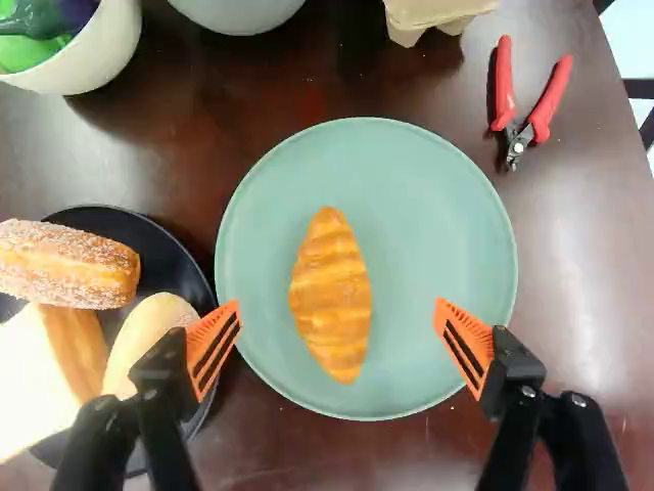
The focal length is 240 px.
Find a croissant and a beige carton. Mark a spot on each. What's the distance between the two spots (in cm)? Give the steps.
Croissant: at (333, 298), depth ≈ 18.0 cm
Beige carton: at (433, 13), depth ≈ 19.3 cm
Difference across the image ≈ 24.2 cm
Depth difference = 19.3 - 18.0 = 1.3 cm
Straight-line distance = √(difference across the image² + depth difference²) = √(24.2² + 1.3²) = 24.2 cm
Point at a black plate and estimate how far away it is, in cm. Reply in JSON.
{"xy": [176, 247], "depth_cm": 22.5}
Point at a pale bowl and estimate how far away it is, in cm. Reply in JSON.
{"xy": [107, 52], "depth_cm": 20.7}
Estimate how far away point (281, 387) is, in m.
0.210
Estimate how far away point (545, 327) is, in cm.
21.8
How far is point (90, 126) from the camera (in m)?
0.244
